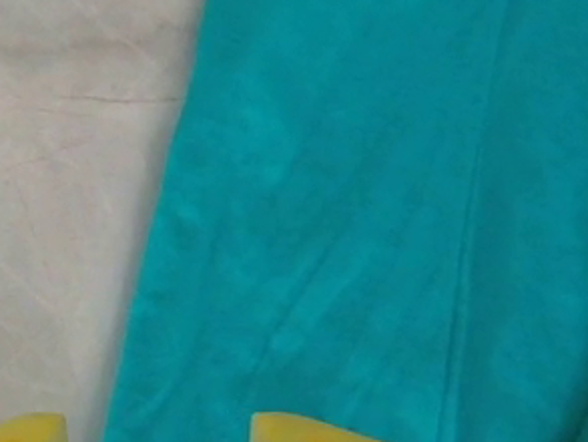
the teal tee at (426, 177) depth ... 8.3 inches
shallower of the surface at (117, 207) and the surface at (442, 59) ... the surface at (117, 207)
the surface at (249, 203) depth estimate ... 7.4 inches
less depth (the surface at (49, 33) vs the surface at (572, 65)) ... the surface at (49, 33)
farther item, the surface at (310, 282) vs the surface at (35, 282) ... the surface at (310, 282)
